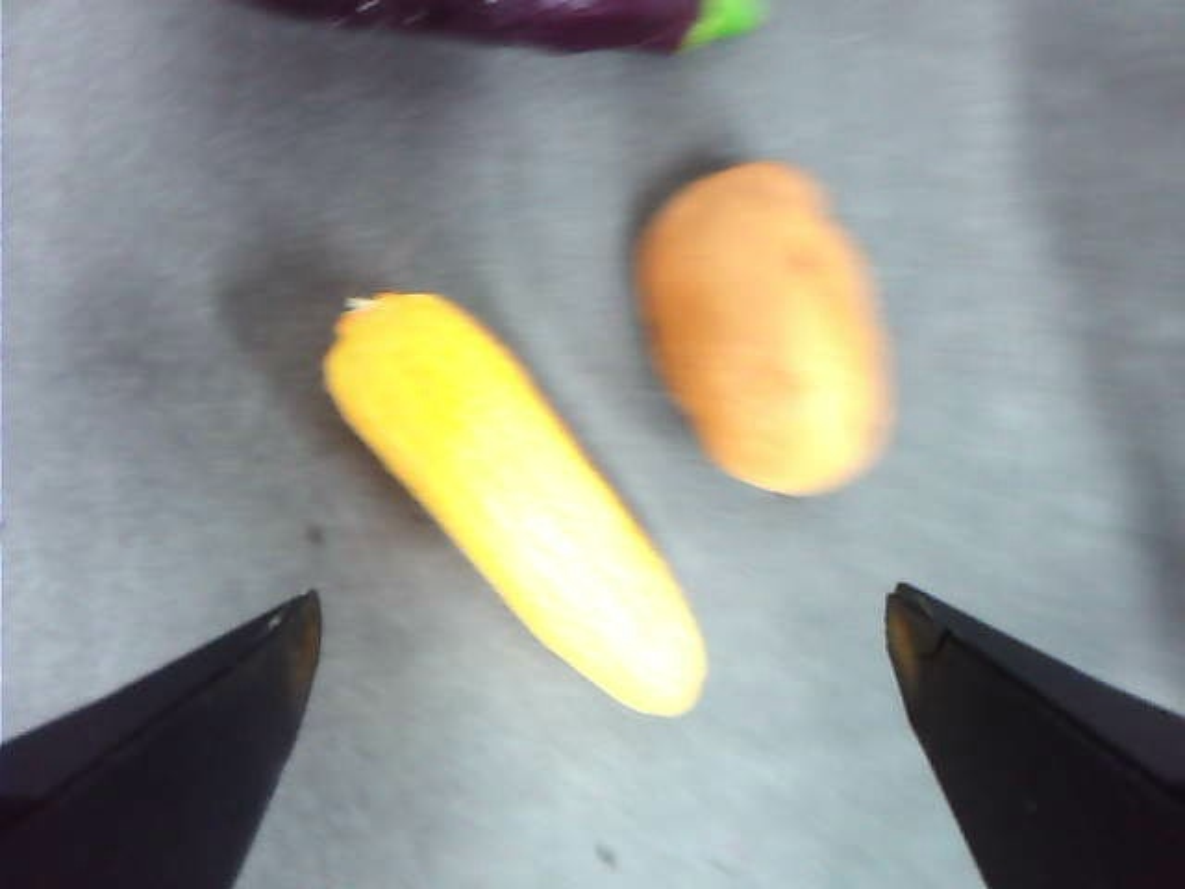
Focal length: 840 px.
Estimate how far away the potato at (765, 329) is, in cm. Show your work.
True span: about 9.4 cm
Edge pixels: (721, 171), (811, 494)
Span in pixels = sqrt((811 - 721)^2 + (494 - 171)^2) = 335 px
Depth = focal length * true span / span in pixels = 840 * 9.4 / 335 = 23.6 cm
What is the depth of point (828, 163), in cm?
29.0
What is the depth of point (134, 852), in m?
0.087
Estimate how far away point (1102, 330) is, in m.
0.322
